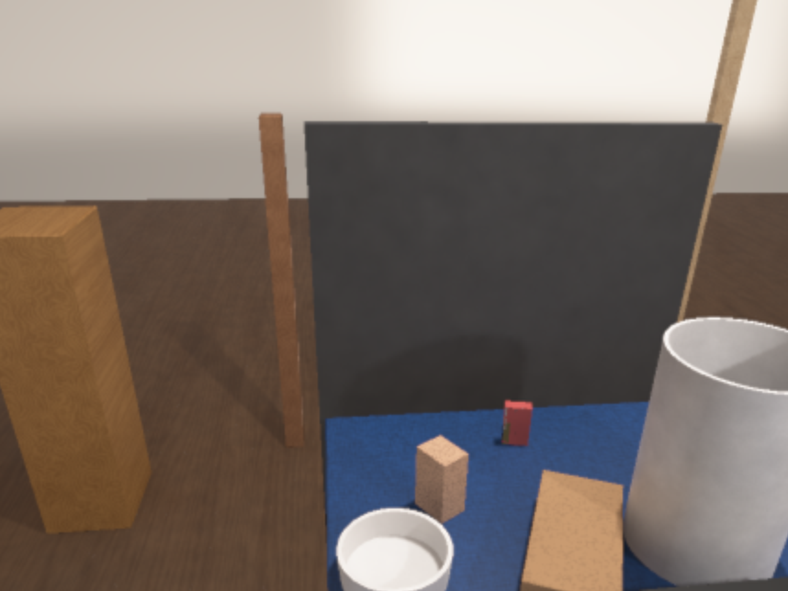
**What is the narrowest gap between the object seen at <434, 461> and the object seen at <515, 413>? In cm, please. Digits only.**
11.9

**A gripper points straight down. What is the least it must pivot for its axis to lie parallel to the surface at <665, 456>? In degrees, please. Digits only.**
0

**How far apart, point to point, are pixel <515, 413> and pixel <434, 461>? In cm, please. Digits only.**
16.4

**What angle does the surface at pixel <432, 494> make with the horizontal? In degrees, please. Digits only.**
90

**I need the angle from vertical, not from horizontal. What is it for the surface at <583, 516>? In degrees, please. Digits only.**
90

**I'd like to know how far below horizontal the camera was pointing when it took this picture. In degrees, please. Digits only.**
22

